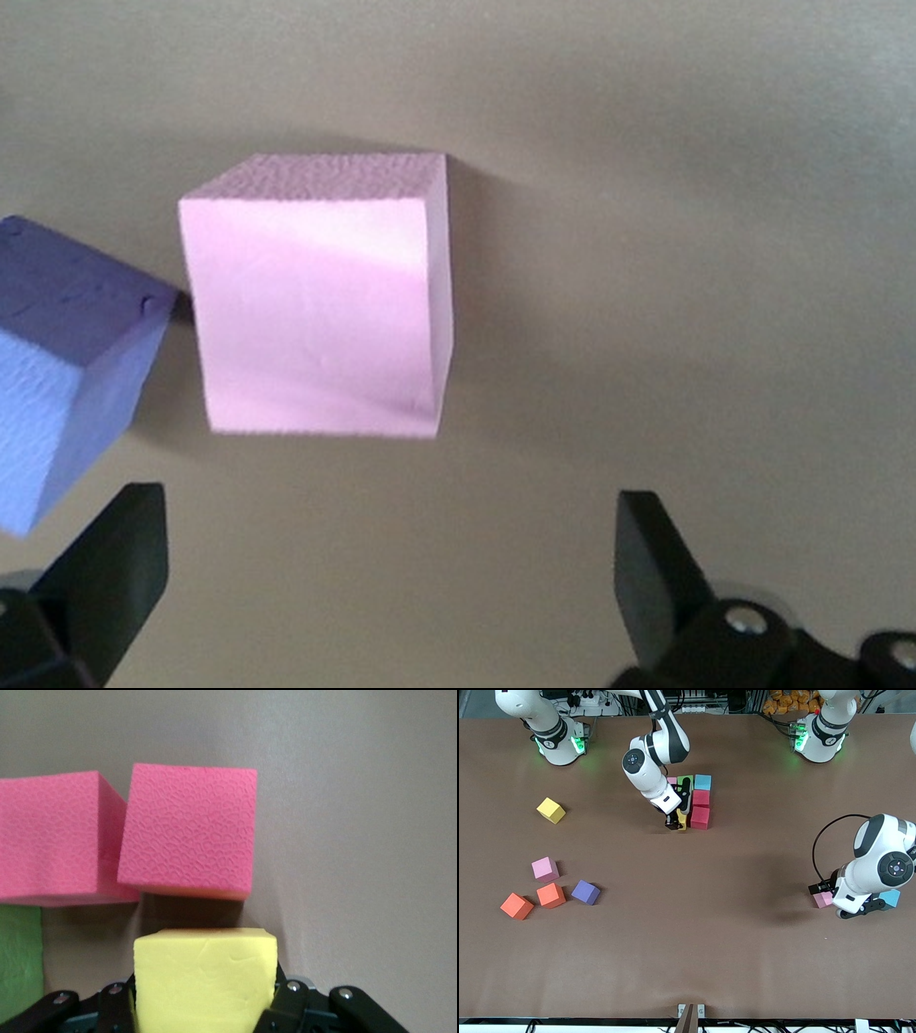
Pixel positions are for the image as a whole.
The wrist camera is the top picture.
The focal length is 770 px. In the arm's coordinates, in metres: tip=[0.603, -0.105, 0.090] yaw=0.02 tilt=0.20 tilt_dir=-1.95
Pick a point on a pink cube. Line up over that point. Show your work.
Pink cube: at (320, 291)
Where the gripper would land: (411, 444)
Gap right in the image ≈ -0.021 m
Gap up in the image ≈ 0.041 m
Image right, in the arm's axes = (cos(yaw), sin(yaw)) = (cos(0.02), sin(0.02)) = (1.000, 0.020)
Image up, in the arm's axes = (-sin(yaw), cos(yaw)) = (-0.020, 1.000)
Move = gap right · image right + gap up · image up = -0.021 · (1.000, 0.020) + 0.041 · (-0.020, 1.000) = (-0.022, 0.041) m
New position = tip + move = (0.603, -0.105) + (-0.022, 0.041) = (0.581, -0.064) m
Length of the move = √((-0.022)² + 0.041²) = 0.047 m
Lined up already (within 0.02 m)? 0.047 ≥ 0.02, so no
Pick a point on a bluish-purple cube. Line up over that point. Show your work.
Bluish-purple cube: at (1, 371)
Where the gripper would land: (411, 444)
Gap right in the image ≈ -0.108 m
Gap up in the image ≈ 0.020 m
Image right, in the arm's axes = (cos(yaw), sin(yaw)) = (cos(0.02), sin(0.02)) = (1.000, 0.020)
Image up, in the arm's axes = (-sin(yaw), cos(yaw)) = (-0.020, 1.000)
Move = gap right · image right + gap up · image up = -0.108 · (1.000, 0.020) + 0.020 · (-0.020, 1.000) = (-0.108, 0.018) m
New position = tip + move = (0.603, -0.105) + (-0.108, 0.018) = (0.495, -0.087) m
Length of the move = √((-0.108)² + 0.018²) = 0.109 m
Lined up already (within 0.02 m)? 0.109 ≥ 0.02, so no
